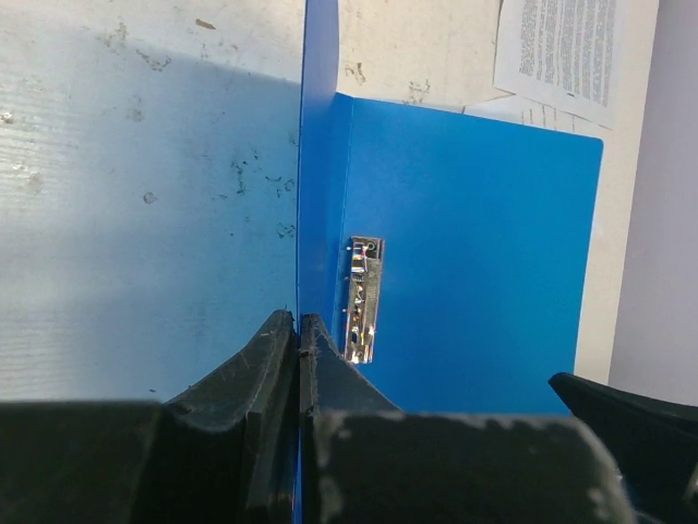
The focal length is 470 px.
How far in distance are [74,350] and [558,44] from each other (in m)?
0.582

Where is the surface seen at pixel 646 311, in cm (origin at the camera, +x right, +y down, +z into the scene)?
(47.8, 8.0, 79.1)

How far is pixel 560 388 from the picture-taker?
0.347 m

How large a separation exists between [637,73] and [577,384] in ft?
1.909

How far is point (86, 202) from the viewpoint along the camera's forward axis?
24.5cm

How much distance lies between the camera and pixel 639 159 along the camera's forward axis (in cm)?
80.4

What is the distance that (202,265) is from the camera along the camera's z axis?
295 millimetres

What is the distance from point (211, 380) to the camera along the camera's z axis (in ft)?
0.290

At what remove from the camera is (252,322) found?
1.060 feet

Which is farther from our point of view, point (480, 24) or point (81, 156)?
point (480, 24)

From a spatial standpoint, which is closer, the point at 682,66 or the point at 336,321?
the point at 336,321

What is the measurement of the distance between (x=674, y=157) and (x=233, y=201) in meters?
0.754

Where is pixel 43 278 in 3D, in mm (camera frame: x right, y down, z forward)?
(-160, 9, 235)

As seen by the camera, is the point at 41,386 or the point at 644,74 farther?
the point at 644,74

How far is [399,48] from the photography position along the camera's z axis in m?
0.389

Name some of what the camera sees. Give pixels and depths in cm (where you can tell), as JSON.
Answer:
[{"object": "back panel", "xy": [477, 239]}, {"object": "metal clip", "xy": [362, 298], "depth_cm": 37.0}]

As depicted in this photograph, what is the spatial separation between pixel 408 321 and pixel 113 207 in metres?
0.235

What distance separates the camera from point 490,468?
0.031 metres
